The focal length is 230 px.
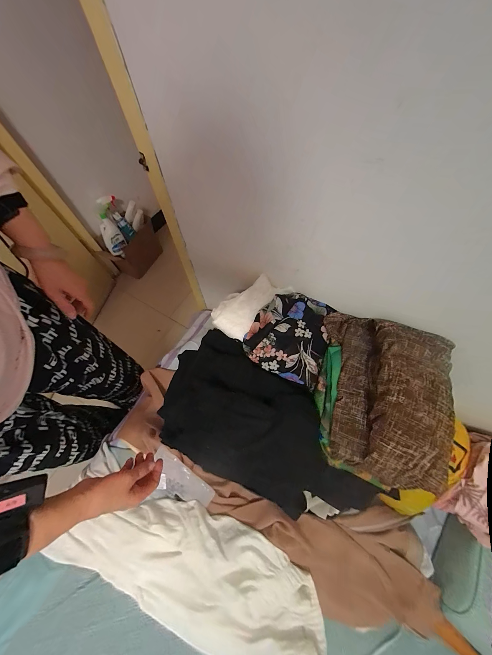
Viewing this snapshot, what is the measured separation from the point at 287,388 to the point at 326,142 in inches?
14.70

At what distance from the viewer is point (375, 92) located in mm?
120

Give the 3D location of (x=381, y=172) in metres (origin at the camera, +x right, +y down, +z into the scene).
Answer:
(0.129, -0.147, 0.219)

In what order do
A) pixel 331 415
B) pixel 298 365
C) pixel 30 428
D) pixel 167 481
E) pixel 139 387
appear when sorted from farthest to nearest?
pixel 139 387 > pixel 167 481 > pixel 30 428 > pixel 298 365 > pixel 331 415

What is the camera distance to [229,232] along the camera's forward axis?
445 millimetres

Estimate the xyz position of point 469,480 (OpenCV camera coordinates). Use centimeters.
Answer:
(46.4, 31.7, 47.7)

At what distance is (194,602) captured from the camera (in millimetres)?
488

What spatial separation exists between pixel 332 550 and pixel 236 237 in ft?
2.313

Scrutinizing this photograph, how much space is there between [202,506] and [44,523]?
353mm

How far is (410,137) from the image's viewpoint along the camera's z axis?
17.1 centimetres

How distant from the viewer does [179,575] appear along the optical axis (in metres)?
0.499

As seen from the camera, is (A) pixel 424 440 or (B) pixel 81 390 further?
(B) pixel 81 390

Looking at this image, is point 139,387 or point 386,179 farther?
point 139,387

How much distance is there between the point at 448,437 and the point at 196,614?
61.5cm

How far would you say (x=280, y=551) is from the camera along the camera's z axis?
514mm

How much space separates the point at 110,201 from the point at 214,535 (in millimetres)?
1441

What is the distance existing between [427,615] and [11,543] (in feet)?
2.420

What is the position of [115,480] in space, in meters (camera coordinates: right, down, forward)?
(-0.207, 0.243, 0.365)

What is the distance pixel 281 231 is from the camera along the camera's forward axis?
1.228 feet

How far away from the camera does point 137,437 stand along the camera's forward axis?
609mm

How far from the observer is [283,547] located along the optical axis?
1.696 feet

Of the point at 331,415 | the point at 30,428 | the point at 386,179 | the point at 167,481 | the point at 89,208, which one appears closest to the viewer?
the point at 386,179

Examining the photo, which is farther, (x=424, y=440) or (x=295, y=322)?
(x=295, y=322)
